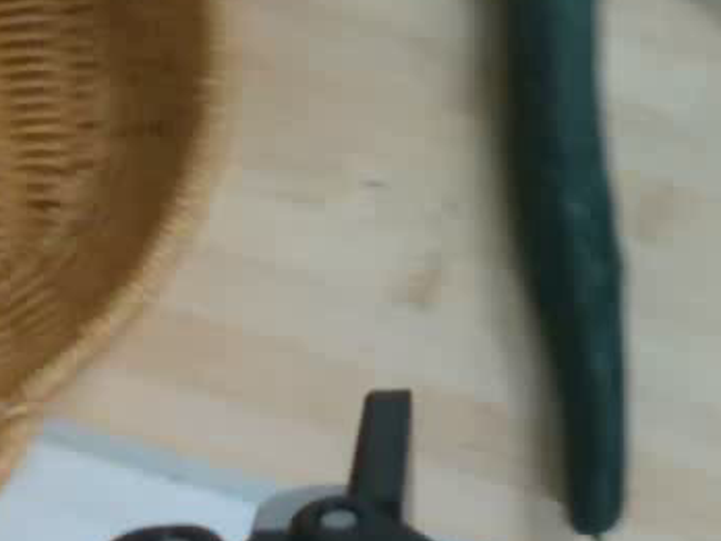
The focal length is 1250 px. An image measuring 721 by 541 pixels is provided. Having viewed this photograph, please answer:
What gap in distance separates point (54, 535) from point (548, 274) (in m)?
0.19

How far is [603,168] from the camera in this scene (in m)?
0.42

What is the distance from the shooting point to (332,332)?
441mm

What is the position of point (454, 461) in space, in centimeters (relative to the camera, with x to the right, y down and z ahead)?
(3.3, 6.7, 44.2)

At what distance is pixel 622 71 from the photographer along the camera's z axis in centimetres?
44.1

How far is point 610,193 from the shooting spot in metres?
0.43

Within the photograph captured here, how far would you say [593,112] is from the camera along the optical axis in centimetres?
42.1

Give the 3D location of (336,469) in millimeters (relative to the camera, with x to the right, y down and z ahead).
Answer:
(-8, 69, 441)

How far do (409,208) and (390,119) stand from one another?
3.2 centimetres

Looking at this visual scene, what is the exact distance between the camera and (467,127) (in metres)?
0.44

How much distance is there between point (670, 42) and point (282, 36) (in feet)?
0.46

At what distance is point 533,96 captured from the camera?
42.3 cm

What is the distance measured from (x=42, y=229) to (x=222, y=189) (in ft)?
0.20

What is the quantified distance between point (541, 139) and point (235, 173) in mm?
108

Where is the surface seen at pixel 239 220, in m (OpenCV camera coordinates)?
(-0.042, -0.017, 0.442)

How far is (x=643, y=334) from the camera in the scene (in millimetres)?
442

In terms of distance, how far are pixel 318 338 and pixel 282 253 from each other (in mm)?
32

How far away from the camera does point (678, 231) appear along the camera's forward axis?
0.44 metres
